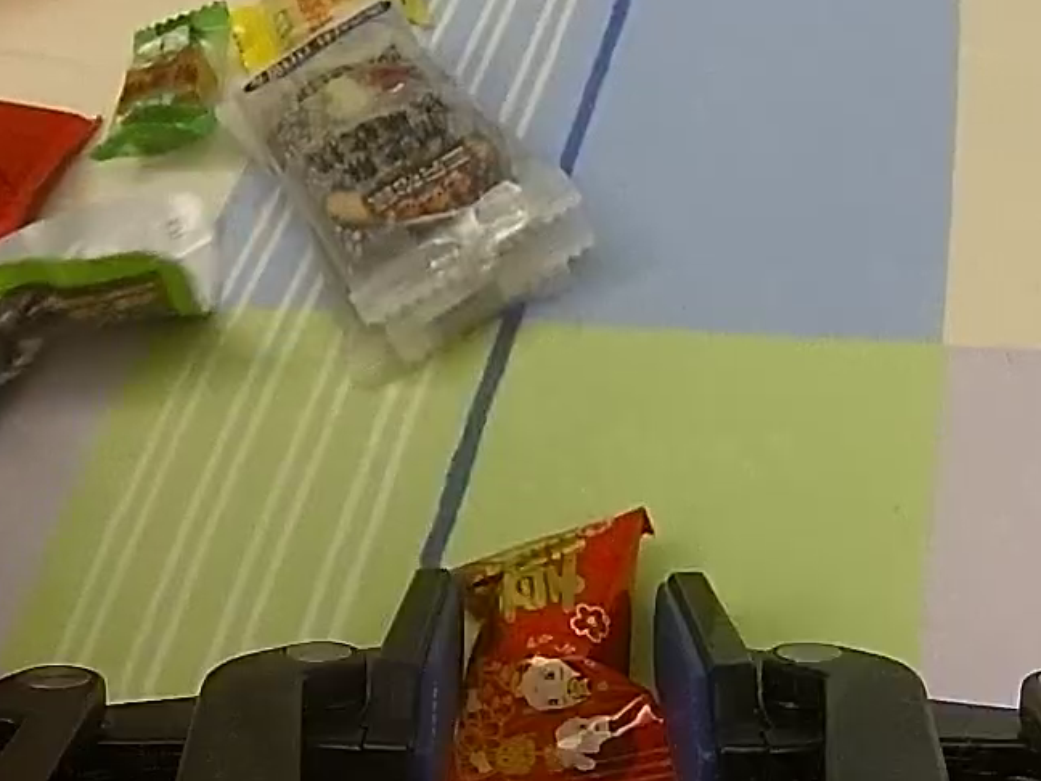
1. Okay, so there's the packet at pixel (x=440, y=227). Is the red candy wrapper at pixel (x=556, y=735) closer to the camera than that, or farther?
closer
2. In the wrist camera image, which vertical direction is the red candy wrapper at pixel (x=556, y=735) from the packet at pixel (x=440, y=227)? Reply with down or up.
down
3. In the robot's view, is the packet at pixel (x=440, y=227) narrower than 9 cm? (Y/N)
Y
